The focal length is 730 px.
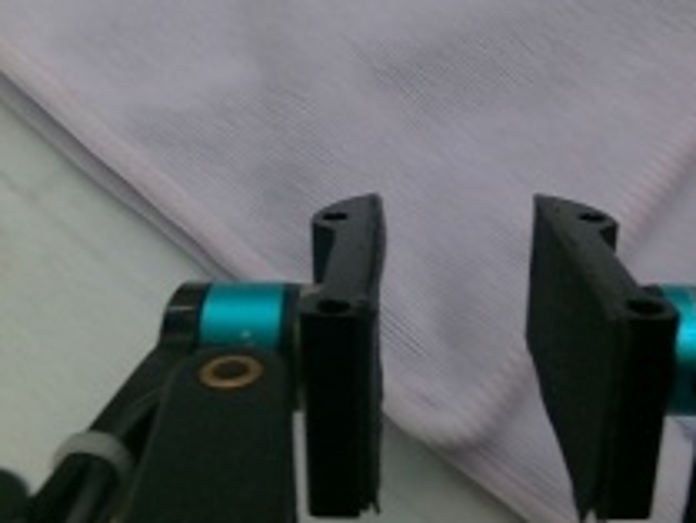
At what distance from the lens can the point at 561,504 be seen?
0.447 feet

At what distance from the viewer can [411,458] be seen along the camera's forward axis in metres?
0.142

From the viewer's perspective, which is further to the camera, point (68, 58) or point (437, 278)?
point (68, 58)

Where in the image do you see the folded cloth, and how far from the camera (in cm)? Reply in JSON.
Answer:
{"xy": [381, 24], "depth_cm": 18.5}

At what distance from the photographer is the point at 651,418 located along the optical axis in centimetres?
7.3

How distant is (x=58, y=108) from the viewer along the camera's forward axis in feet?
0.584

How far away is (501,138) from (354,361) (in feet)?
0.367

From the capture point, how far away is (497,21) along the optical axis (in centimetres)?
18.7

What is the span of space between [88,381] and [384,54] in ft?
0.338

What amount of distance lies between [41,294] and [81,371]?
2.1 centimetres

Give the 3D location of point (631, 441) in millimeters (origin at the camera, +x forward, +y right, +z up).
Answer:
(73, 29, -18)

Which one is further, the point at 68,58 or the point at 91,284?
the point at 68,58

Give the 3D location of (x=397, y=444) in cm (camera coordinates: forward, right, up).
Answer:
(14.4, 1.0, -3.6)

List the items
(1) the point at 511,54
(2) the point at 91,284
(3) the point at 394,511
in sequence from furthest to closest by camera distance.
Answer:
(1) the point at 511,54, (2) the point at 91,284, (3) the point at 394,511

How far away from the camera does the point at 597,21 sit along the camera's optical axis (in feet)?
0.623

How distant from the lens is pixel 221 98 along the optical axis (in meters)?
0.177

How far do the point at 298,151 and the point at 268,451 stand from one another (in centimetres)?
11.6

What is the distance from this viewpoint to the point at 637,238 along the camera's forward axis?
164 millimetres
